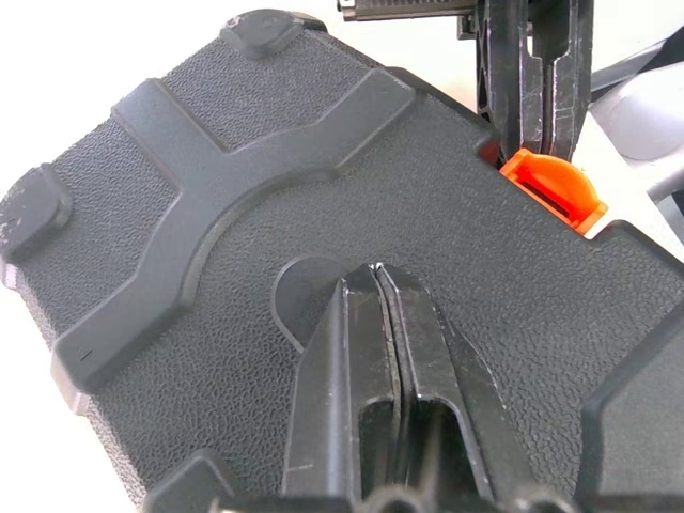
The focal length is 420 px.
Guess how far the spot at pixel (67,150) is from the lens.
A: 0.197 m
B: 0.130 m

B: 0.130 m

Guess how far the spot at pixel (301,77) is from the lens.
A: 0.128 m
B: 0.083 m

A: 0.128 m

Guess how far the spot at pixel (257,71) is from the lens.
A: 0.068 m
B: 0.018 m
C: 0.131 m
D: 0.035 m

C: 0.131 m

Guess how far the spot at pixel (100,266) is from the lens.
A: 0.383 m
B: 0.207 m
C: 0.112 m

C: 0.112 m

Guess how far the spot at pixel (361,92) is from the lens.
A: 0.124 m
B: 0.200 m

A: 0.124 m

